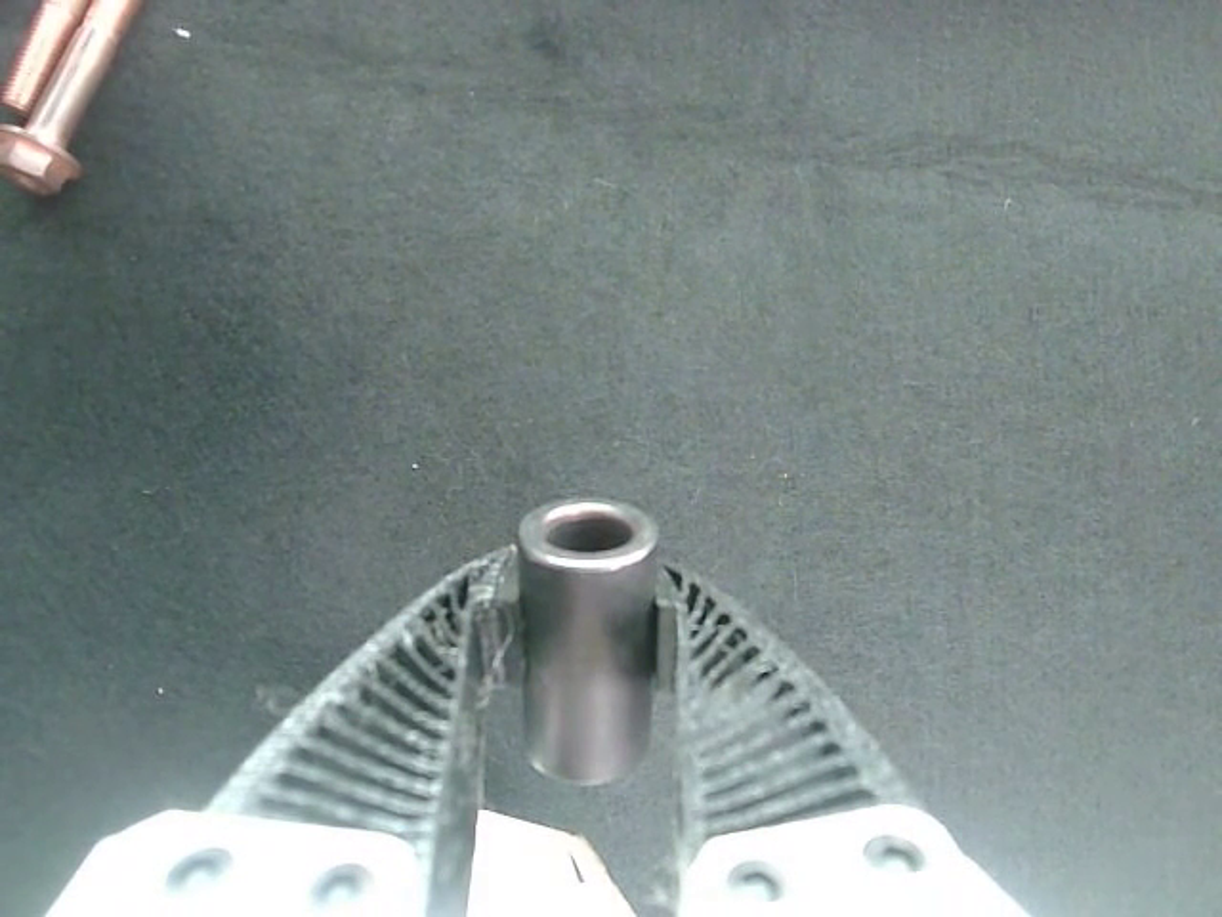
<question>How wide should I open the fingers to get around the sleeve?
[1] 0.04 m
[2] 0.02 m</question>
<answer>2</answer>
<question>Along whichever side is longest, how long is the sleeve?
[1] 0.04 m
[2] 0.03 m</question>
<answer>1</answer>
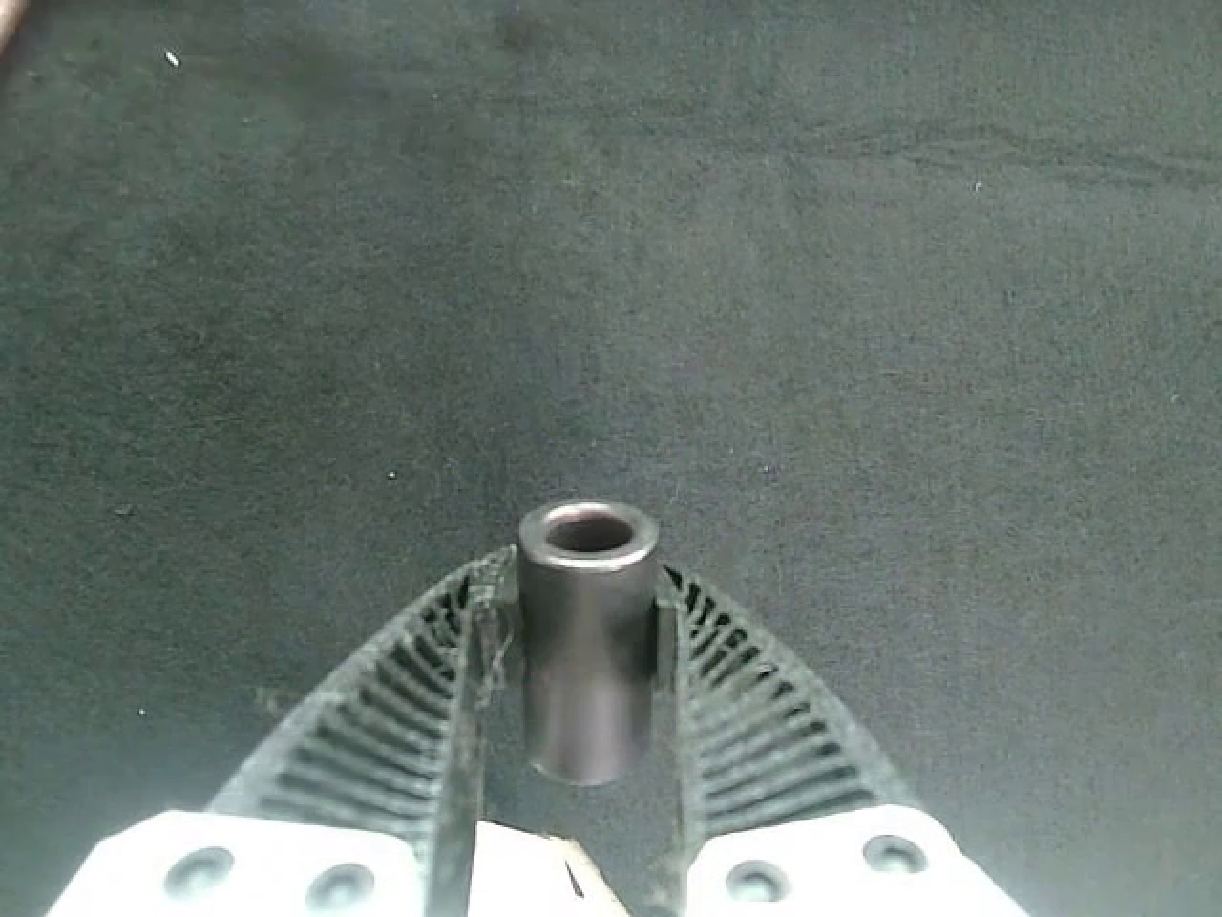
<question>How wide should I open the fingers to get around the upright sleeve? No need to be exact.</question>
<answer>0.02 m</answer>
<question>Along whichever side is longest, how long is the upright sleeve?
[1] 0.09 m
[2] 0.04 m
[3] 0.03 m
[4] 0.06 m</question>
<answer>2</answer>
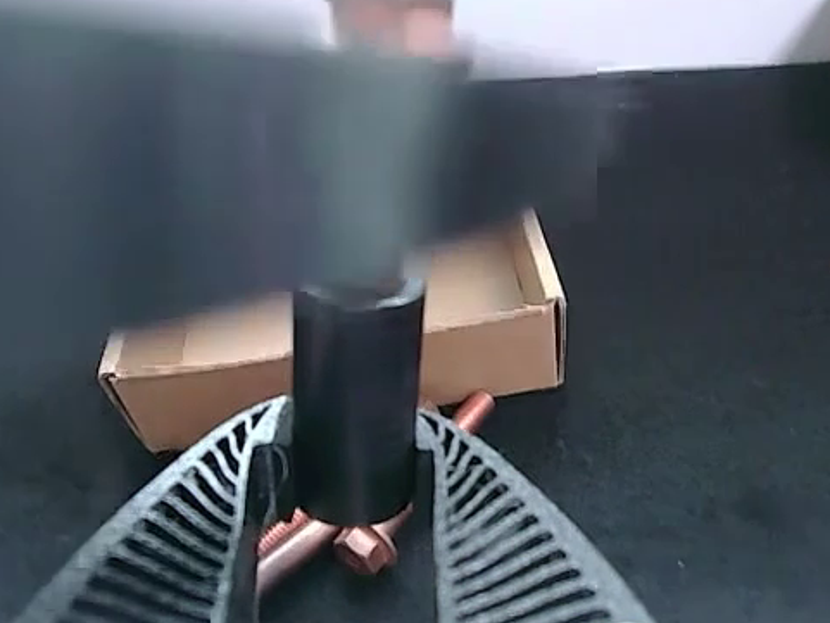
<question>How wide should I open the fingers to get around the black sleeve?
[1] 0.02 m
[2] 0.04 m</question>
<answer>1</answer>
